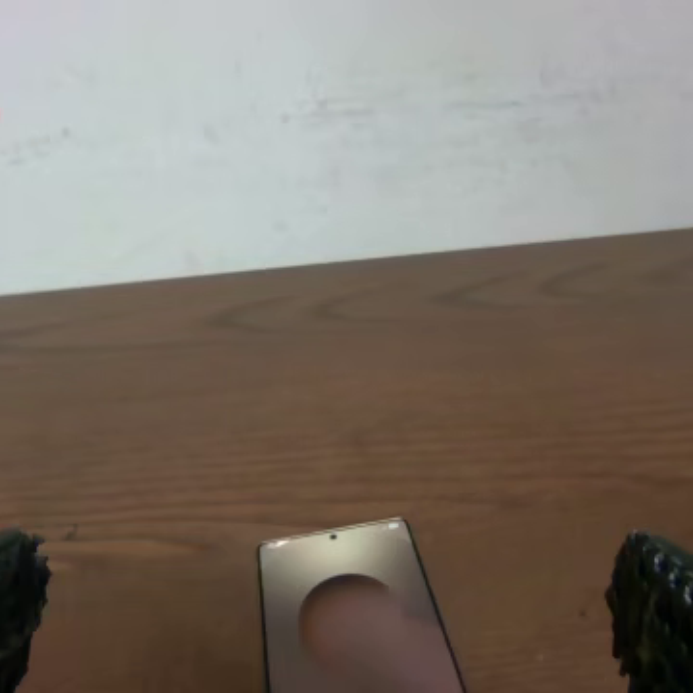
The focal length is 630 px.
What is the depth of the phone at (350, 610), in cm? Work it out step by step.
Real size: about 7.5 cm
Opposite edges: (263, 617), (436, 604)
Size in pixels = sqrt((436 - 263)^2 + (617 - 604)^2) = 173 px
Distance from the camera = focal length * real size / size in pixels = 630 * 7.5 / 173 = 27.3 cm
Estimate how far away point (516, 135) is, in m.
0.59
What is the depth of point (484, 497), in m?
0.34
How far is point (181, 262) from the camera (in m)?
0.60
